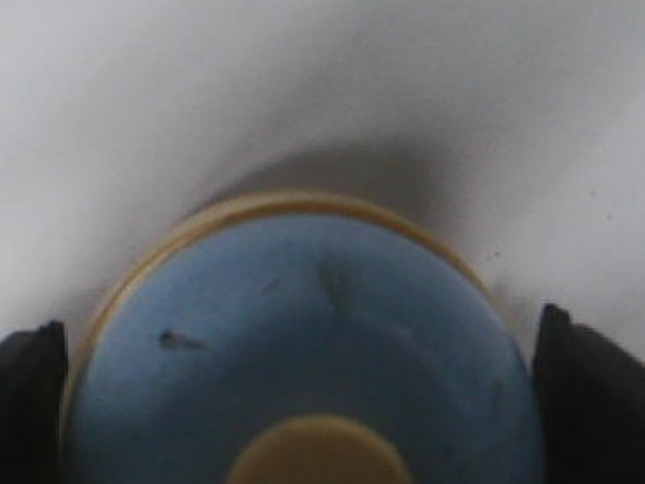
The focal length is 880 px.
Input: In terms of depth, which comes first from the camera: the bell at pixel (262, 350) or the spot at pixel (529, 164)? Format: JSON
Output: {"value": "bell at pixel (262, 350)"}
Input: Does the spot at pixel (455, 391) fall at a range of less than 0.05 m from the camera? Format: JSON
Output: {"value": false}
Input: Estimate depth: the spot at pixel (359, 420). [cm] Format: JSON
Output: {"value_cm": 9.1}
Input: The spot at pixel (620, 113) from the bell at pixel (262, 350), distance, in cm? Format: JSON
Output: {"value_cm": 9.0}
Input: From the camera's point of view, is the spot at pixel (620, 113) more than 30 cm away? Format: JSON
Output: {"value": false}
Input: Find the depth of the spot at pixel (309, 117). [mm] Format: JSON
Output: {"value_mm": 147}
